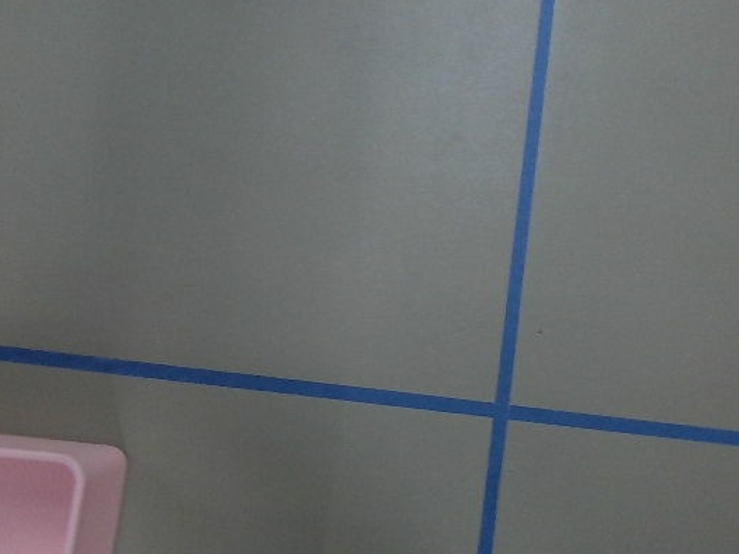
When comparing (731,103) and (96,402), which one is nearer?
(96,402)

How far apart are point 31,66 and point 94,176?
90 mm

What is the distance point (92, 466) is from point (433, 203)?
0.269 m

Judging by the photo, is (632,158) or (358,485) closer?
(358,485)

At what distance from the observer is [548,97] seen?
46.2cm

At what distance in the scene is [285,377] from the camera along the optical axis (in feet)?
1.422

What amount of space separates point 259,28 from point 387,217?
16.1cm

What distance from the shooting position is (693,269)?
45.3cm

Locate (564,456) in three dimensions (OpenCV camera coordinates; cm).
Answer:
(13.1, 12.1, 43.5)

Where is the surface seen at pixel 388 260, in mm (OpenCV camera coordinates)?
(13, -11, 445)

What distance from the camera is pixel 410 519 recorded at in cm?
42.7

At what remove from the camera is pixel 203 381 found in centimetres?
43.1

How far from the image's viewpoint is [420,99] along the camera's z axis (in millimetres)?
458

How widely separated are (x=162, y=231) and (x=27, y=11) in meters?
0.182

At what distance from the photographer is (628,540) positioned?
43.1cm

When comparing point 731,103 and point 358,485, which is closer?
point 358,485

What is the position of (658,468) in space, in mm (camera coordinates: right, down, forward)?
(196, 131, 437)

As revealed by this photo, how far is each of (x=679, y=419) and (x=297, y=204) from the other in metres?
0.301

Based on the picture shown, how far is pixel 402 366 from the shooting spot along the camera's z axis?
437 millimetres

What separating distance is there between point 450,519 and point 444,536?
0.011 metres

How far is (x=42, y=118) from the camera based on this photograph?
446 mm
